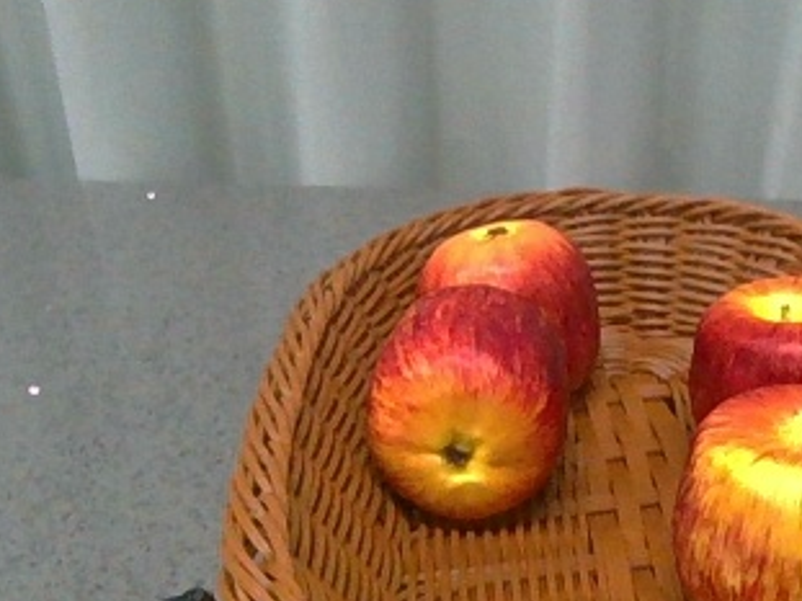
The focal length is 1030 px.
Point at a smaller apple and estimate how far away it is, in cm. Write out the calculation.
Pixel: (522, 256)
Endpoints: (452, 235), (599, 331)
Span in pixels = sqrt((599 - 452)^2 + (331 - 235)^2) = 176 px
Actual span: about 6.6 cm
Distance from the camera = focal length * actual span / span in pixels = 1030 * 6.6 / 176 = 38.6 cm
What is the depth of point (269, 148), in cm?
68.3
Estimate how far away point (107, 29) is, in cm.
63.0
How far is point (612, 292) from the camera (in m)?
0.46
